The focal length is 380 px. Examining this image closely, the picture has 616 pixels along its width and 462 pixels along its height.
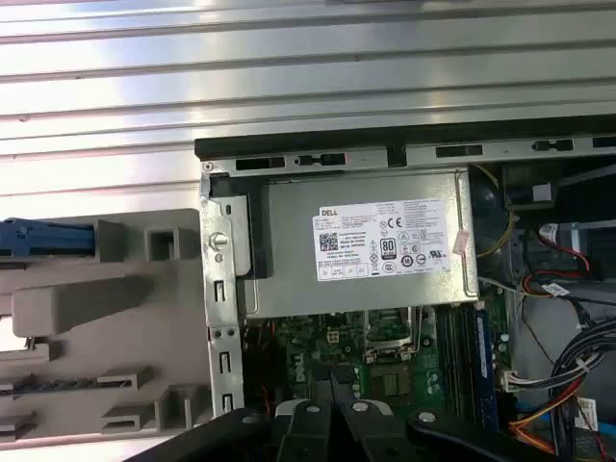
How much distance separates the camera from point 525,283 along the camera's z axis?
341 mm

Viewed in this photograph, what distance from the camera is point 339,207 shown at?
220 mm

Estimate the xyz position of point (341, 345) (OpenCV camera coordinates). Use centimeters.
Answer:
(3.2, 10.1, 35.7)

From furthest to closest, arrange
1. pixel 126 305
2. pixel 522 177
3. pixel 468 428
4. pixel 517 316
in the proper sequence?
1. pixel 517 316
2. pixel 126 305
3. pixel 522 177
4. pixel 468 428

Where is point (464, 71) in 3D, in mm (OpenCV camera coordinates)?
(162, -170, 389)

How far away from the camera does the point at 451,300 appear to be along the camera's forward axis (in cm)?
22.0

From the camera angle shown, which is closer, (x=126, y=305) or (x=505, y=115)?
(x=126, y=305)

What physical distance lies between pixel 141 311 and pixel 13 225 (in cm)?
15.1

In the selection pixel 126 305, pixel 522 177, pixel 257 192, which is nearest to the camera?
pixel 257 192

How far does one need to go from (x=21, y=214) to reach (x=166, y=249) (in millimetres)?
158

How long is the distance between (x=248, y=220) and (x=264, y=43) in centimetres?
25.8

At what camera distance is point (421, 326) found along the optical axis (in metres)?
0.358

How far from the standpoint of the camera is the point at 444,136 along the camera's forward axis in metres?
0.211

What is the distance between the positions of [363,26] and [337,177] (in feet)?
0.823

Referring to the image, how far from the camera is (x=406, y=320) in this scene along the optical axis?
0.358m

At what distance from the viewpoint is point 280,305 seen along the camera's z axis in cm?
21.8

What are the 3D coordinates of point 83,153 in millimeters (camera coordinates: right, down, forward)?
(-222, -83, 377)

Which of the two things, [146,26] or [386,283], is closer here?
[386,283]

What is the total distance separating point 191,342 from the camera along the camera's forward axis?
36.5 centimetres

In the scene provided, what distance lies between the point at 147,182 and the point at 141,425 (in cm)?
22.7

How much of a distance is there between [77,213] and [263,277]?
0.262 metres

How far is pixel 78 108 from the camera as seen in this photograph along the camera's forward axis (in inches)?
14.89

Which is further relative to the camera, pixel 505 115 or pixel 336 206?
pixel 505 115
